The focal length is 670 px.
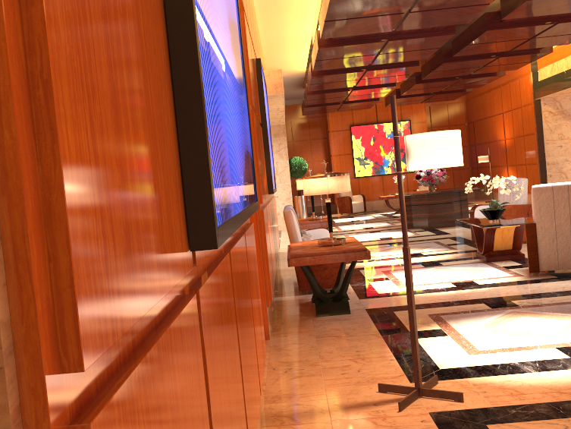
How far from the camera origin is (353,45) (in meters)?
10.7

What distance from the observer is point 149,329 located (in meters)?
1.02

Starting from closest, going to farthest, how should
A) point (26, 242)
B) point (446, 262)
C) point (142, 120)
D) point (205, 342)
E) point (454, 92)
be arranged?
1. point (26, 242)
2. point (142, 120)
3. point (205, 342)
4. point (446, 262)
5. point (454, 92)

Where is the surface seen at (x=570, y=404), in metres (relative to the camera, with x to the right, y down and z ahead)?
(1.43, 0.95, 3.42)

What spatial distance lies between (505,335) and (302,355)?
1463 millimetres

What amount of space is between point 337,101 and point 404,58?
19.6 ft

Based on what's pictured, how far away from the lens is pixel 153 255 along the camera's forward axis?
1.00 m

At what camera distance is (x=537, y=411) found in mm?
3361

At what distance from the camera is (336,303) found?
6222 mm

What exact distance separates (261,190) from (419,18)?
16.1 ft

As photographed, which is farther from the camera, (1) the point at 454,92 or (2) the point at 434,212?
(1) the point at 454,92

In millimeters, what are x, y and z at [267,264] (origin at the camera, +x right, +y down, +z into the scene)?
(-148, 406, 5456)

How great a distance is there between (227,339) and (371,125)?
68.3ft

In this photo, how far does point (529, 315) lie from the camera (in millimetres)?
5422

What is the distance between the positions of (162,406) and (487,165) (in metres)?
22.7

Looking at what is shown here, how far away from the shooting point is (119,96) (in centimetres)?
88

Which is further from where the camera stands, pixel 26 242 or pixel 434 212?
pixel 434 212

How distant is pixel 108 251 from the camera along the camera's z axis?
29.9 inches

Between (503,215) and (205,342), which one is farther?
(503,215)

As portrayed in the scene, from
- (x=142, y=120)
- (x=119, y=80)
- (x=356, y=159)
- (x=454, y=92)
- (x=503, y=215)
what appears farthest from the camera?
(x=356, y=159)

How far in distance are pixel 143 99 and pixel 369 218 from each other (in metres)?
18.0

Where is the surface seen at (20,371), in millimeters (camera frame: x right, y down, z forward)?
(-237, 140, 593)

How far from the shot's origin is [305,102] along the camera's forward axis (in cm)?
1798
